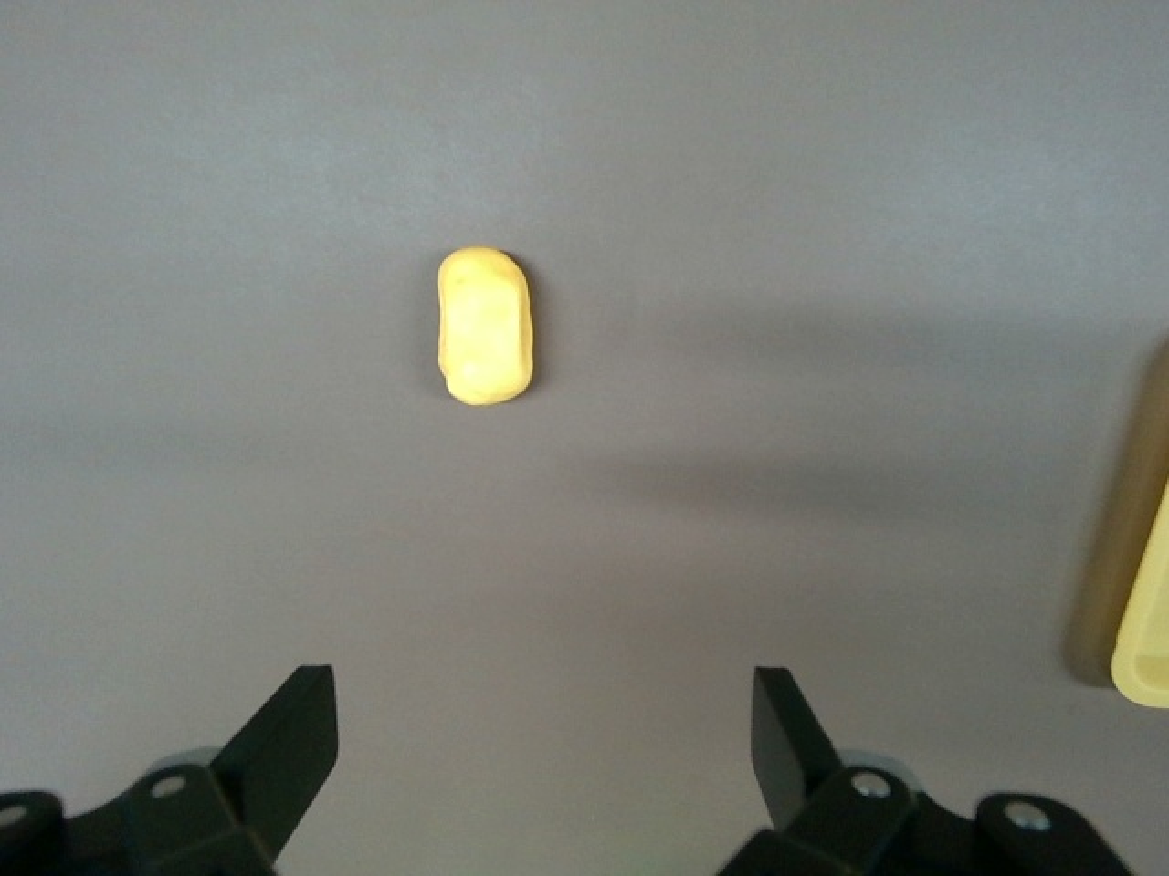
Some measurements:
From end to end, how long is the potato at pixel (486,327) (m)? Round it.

0.09 m

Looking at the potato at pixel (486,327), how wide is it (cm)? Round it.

5 cm

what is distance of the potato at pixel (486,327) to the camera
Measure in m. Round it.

0.39 m

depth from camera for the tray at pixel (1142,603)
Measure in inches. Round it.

18 in

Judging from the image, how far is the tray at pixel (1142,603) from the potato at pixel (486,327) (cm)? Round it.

45 cm

